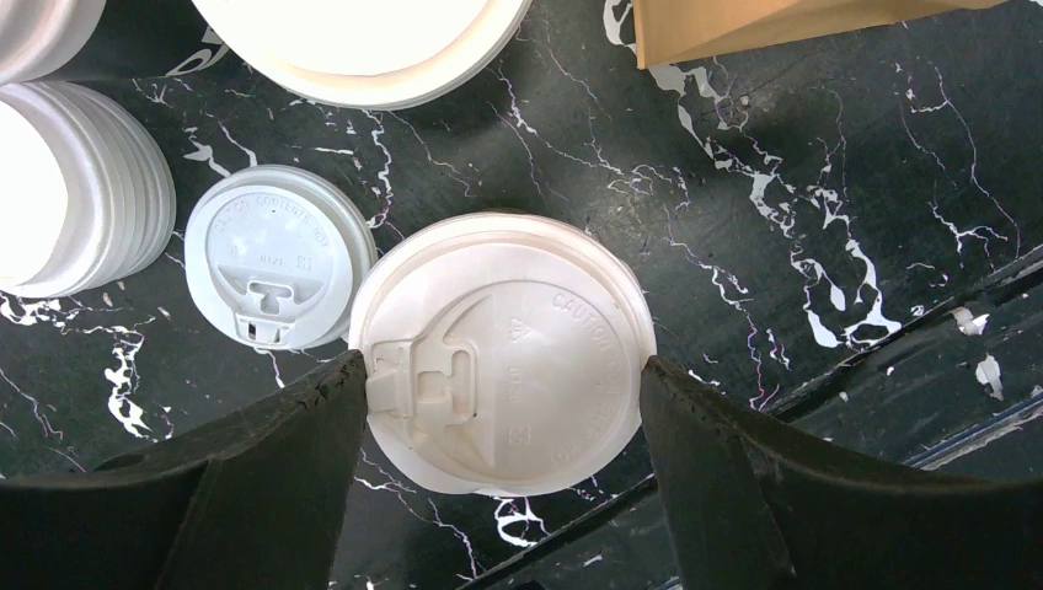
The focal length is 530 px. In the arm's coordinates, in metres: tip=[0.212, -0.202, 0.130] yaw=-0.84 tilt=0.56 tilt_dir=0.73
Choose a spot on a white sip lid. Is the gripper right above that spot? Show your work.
White sip lid: pixel (501, 332)
Where the gripper would land: (503, 363)
Offset right in the picture ≈ 0.000 m
Offset up in the picture ≈ 0.012 m
Picture right, in the arm's axes = (cos(yaw), sin(yaw)) = (cos(-0.84), sin(-0.84)) = (0.667, -0.745)
Picture up, in the arm's axes = (-sin(yaw), cos(yaw)) = (0.745, 0.667)
Move = offset right × picture right + offset up × picture up = 0.000 × (0.667, -0.745) + 0.012 × (0.745, 0.667) = (0.009, 0.008) m
New position = tip + move = (0.212, -0.202) + (0.009, 0.008) = (0.221, -0.194) m
Distance to move = √(0.009² + 0.008²) = 0.012 m
Lined up (within 0.02 m)? 0.012 < 0.02, so yes
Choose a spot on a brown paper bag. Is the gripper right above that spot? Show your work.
Brown paper bag: pixel (689, 30)
Where the gripper would land: (503, 363)
Offset right in the picture ≈ 0.055 m
Offset up in the picture ≈ 0.092 m
Picture right, in the arm's axes = (cos(yaw), sin(yaw)) = (cos(-0.84), sin(-0.84)) = (0.667, -0.745)
Picture up, in the arm's axes = (-sin(yaw), cos(yaw)) = (0.745, 0.667)
Move = offset right × picture right + offset up × picture up = 0.055 × (0.667, -0.745) + 0.092 × (0.745, 0.667) = (0.105, 0.020) m
New position = tip + move = (0.212, -0.202) + (0.105, 0.020) = (0.317, -0.182) m
Distance to move = √(0.105² + 0.020²) = 0.107 m
Lined up (within 0.02 m)? 0.107 ≥ 0.02, so no
